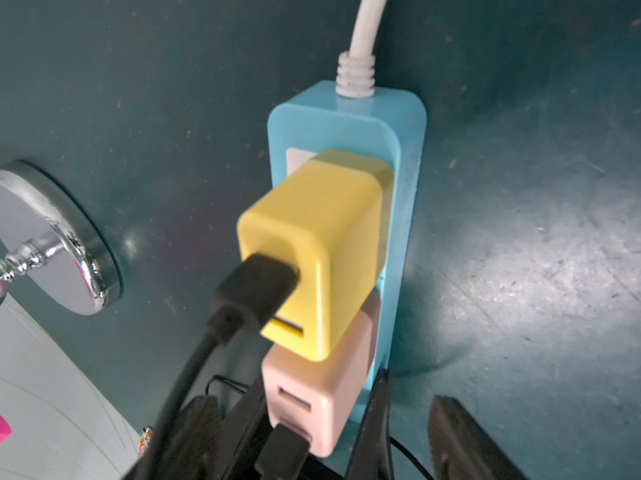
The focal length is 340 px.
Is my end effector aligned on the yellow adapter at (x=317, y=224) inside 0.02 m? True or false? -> False
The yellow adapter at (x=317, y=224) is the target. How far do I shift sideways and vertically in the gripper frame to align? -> Right 0.001 m, then up 0.049 m
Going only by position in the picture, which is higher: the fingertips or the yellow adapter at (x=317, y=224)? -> The yellow adapter at (x=317, y=224)
